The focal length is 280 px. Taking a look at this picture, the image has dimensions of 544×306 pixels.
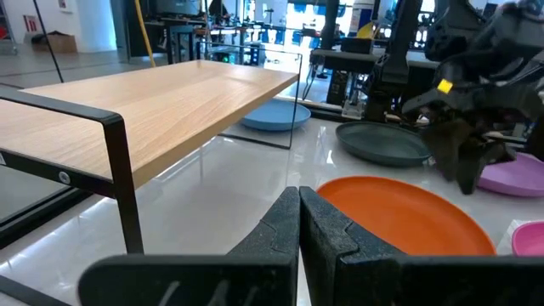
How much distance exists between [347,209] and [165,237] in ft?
0.779

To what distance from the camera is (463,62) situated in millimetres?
380

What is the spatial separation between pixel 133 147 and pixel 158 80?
21.4 cm

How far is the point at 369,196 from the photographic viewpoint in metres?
0.403

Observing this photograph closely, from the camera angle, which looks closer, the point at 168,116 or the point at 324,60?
the point at 168,116

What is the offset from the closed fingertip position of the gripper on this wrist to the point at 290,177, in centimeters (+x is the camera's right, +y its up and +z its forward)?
(1.7, -1.6, 35.9)

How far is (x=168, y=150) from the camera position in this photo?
189 mm

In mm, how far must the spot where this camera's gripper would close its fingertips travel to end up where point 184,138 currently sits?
132

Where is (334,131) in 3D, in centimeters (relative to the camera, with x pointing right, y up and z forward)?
(15.3, 6.4, 70.0)

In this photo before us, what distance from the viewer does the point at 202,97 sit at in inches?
12.64

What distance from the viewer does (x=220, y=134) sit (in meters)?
0.614

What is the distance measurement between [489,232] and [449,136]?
0.150m

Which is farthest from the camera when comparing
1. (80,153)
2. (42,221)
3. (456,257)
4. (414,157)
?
(414,157)

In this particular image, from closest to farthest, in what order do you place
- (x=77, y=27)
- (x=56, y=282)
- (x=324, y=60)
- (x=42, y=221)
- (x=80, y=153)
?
(x=80, y=153) → (x=56, y=282) → (x=42, y=221) → (x=324, y=60) → (x=77, y=27)

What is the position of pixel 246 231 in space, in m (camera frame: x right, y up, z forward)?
(-0.035, -0.093, 0.339)

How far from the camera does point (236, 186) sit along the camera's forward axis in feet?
1.411

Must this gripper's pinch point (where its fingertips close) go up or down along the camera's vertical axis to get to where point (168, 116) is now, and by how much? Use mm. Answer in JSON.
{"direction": "up", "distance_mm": 57}

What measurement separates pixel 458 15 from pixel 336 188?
339 mm

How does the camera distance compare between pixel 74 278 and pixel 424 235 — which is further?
pixel 424 235

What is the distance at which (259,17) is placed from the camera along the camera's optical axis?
13.403 ft

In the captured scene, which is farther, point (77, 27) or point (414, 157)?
point (77, 27)

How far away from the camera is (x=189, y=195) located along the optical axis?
396 millimetres

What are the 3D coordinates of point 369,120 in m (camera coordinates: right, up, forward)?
(0.252, 0.096, 0.729)

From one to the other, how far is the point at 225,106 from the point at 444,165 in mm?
295

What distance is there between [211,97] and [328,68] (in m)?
0.932

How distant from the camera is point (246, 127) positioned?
0.667 metres

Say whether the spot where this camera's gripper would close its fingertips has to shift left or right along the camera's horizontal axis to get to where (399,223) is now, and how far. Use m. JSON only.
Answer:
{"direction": "right", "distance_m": 0.158}
